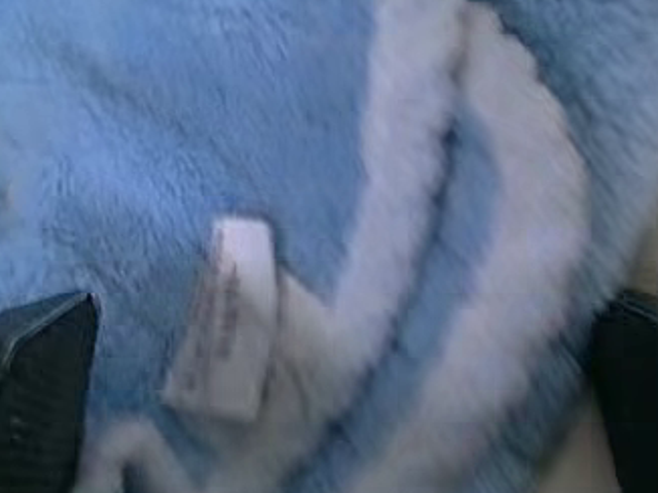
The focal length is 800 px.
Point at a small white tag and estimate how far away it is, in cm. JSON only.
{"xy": [216, 376], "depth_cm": 9.0}
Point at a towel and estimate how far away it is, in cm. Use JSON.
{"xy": [311, 69], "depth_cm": 9.2}
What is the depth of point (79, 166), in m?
0.11
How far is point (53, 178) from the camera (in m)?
0.12
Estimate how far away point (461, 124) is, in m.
0.08
